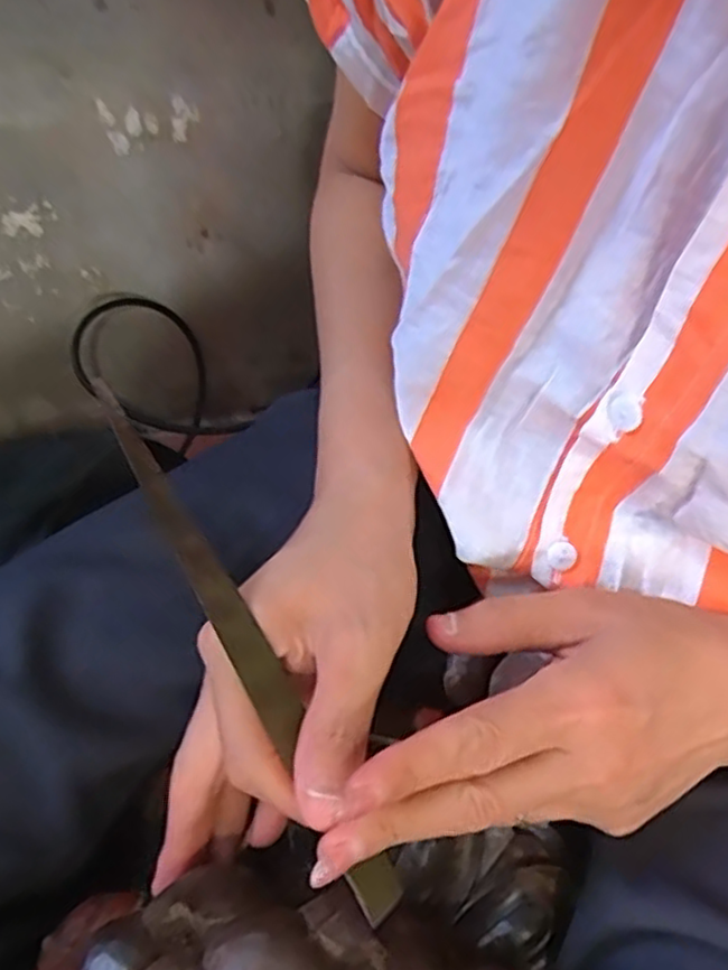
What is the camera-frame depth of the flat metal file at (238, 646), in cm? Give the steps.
Edges: (99, 378), (384, 921)
Actual size parallel to the image plane ≈ 19.8 cm
Size in pixels = sqrt((384 - 99)^2 + (921 - 378)^2) = 613 px
Focal length ≈ 750 px
Depth = focal length * actual size / size in pixels = 750 * 19.8 / 613 = 24.2 cm
